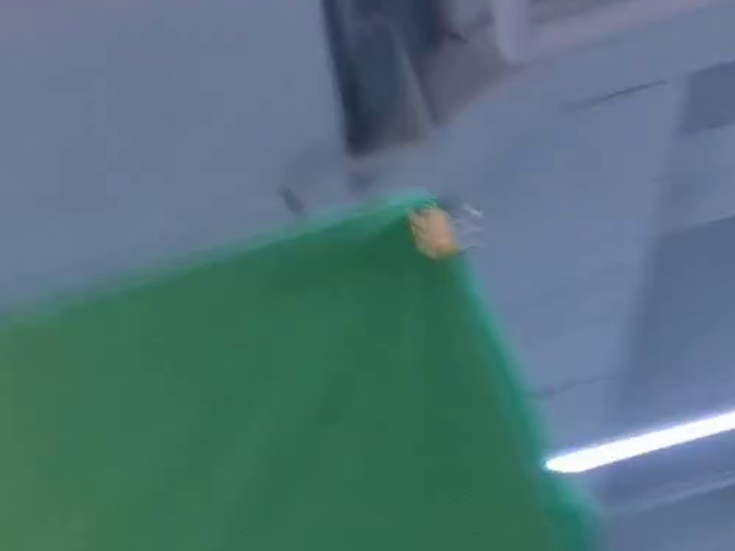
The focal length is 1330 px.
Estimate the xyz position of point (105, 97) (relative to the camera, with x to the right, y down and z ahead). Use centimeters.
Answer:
(-21.4, -14.5, 108.8)

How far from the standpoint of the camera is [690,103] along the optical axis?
4.447 ft

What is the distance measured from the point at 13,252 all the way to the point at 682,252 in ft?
2.533

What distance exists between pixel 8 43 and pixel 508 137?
510 millimetres

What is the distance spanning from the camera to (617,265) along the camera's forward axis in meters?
1.526

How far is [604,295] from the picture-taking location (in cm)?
156.6

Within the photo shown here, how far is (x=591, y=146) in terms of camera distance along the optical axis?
1360mm

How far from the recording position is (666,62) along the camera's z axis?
1.296m

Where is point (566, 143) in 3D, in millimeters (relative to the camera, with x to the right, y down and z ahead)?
(195, -129, 1346)

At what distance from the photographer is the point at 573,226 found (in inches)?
57.10

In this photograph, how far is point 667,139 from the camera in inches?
54.82

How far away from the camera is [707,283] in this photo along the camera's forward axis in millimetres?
1625

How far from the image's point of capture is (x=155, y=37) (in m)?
1.057

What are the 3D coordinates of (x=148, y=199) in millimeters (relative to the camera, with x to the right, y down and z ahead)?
(-196, -68, 1189)
